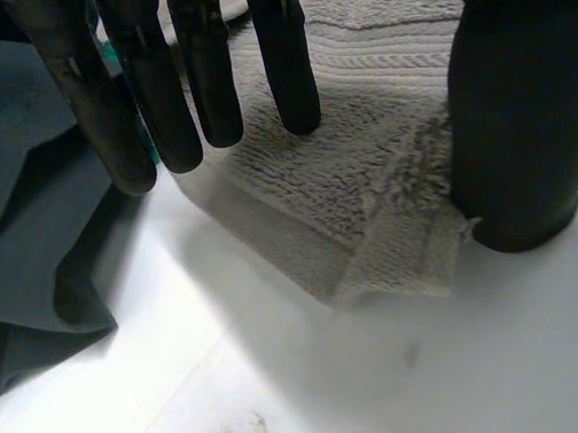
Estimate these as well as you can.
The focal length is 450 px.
Q1. Less than 0.04m between the lens and the surface at (470, 401)?
A1. No

Q2. What distance is the surface at (549, 173) from the camera at? A rough figure will do.
A2. That's 0.08m.

Q3. Check: the surface at (20, 360) nearer than 0.3m to camera?
A3. Yes

Q4. Compare the depth of the surface at (115, 254) and the surface at (282, 289); which is closer to the camera?
A4. The surface at (282, 289) is the nearer one.

